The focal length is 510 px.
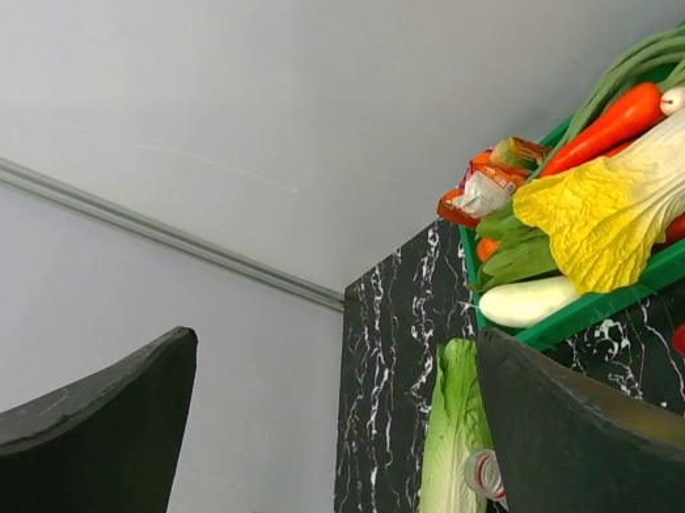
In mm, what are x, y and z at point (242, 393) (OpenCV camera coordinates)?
(-175, 241, 893)

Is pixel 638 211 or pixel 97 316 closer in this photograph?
pixel 638 211

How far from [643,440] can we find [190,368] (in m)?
0.113

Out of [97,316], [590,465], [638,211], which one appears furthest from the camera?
[97,316]

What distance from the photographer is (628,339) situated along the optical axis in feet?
1.709

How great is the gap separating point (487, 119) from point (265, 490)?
677 mm

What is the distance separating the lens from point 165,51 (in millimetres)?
664

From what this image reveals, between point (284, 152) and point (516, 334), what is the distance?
430mm

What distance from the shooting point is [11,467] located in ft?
0.212

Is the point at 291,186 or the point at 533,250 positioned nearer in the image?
the point at 533,250

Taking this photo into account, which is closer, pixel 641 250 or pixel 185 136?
pixel 641 250

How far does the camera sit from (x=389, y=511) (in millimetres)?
720

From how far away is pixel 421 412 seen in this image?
0.743 meters

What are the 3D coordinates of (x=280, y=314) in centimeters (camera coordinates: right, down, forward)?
(-12.2, 11.6, 101.5)

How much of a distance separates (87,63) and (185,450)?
579mm

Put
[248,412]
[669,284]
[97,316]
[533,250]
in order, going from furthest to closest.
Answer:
[248,412] > [97,316] > [533,250] > [669,284]

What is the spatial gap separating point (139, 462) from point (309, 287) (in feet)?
3.163

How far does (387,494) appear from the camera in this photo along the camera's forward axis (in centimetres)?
74.0

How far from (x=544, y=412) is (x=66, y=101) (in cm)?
80.5

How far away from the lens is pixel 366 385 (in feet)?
2.919

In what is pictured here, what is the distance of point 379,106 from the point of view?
0.720 metres

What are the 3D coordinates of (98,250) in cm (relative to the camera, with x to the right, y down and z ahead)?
(-41.5, -1.0, 87.2)

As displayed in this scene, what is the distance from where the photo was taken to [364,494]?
78.1 cm
